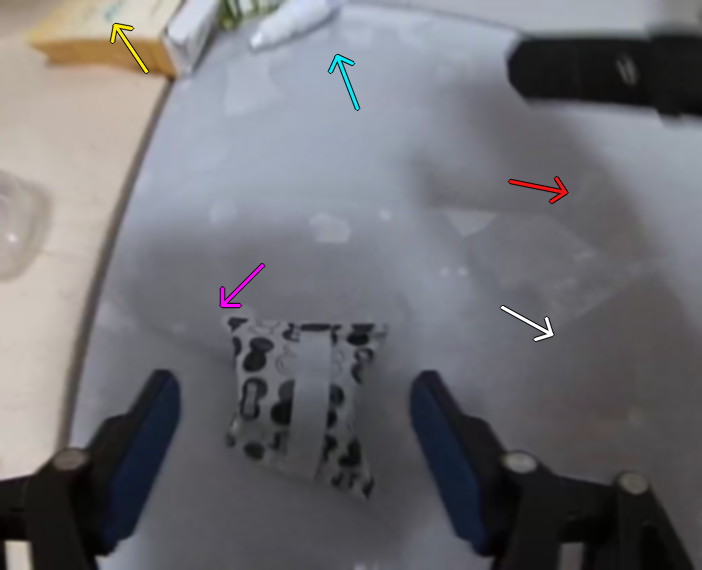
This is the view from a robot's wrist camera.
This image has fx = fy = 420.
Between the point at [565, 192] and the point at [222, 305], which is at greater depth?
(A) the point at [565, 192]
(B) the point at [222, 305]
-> (A) the point at [565, 192]
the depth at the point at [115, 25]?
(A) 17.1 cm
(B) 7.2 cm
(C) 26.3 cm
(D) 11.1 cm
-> (A) 17.1 cm
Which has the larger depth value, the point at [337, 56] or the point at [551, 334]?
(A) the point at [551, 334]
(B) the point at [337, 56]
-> (B) the point at [337, 56]
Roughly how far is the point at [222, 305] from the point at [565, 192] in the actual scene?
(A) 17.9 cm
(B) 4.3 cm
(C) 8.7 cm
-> (A) 17.9 cm
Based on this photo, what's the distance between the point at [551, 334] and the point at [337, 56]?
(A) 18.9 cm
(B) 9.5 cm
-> (A) 18.9 cm
